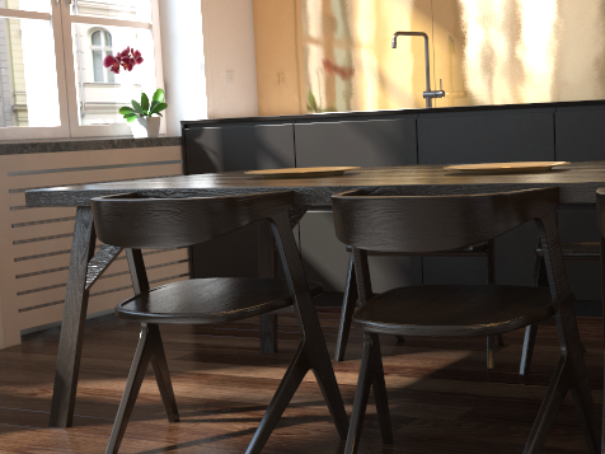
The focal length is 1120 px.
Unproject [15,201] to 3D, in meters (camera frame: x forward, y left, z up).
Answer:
(4.67, 1.15, 0.10)

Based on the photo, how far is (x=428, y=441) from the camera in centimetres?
288

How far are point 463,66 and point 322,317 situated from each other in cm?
148

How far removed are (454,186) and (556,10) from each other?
9.61 feet

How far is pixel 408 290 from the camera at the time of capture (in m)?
2.79

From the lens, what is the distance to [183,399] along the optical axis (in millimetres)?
3520

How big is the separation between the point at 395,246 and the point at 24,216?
2711 millimetres

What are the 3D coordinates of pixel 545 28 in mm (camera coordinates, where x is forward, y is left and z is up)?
(5241, -1145, 933)

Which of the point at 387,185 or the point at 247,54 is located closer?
the point at 387,185

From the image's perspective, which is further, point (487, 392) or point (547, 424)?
point (487, 392)

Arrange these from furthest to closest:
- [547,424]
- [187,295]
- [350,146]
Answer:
[350,146] → [187,295] → [547,424]

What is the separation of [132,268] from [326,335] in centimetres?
158

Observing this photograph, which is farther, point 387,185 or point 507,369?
point 507,369

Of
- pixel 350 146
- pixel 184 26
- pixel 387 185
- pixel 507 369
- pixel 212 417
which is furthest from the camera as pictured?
pixel 184 26

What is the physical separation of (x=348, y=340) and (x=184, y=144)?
164 cm

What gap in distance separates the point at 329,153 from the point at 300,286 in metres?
2.36

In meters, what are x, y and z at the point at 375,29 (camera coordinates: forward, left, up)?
(5.72, -0.37, 1.00)

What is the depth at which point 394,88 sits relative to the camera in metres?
5.70

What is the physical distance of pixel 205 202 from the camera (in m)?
2.63

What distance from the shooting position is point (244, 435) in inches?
120

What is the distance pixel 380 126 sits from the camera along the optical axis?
4.97m

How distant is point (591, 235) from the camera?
450 cm

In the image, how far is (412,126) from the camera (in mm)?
4883
